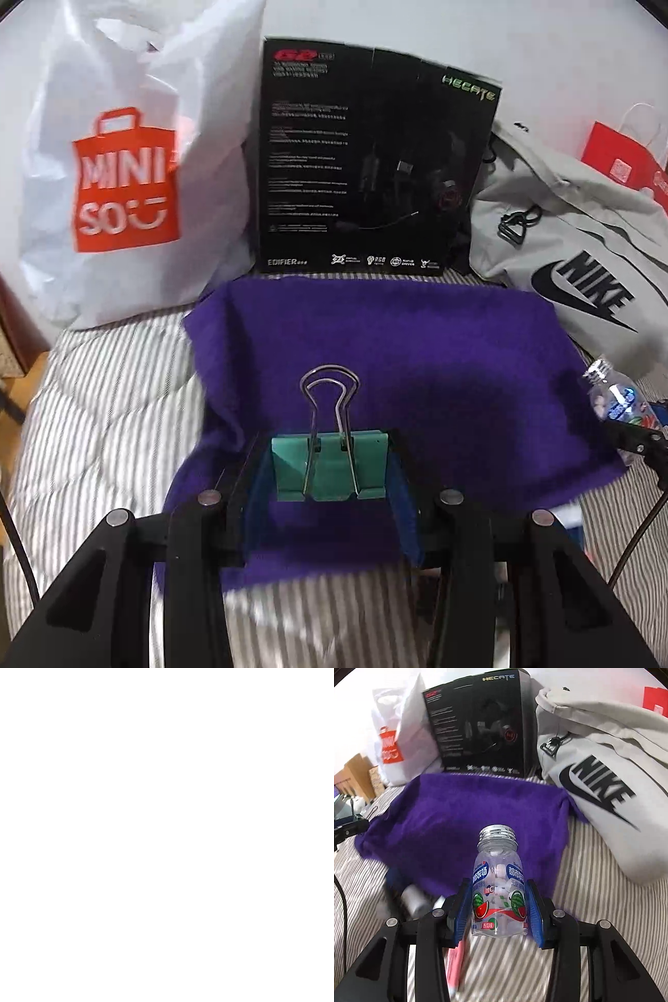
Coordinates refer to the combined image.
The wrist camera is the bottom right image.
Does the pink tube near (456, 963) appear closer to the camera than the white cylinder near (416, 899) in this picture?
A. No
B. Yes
B

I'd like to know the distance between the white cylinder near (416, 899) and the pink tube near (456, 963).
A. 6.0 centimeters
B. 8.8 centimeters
B

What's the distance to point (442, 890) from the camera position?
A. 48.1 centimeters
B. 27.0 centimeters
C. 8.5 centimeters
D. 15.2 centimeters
D

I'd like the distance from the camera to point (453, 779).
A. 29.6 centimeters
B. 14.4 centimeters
A

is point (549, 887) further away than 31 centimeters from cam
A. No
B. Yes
A

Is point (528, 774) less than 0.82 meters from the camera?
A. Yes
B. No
A

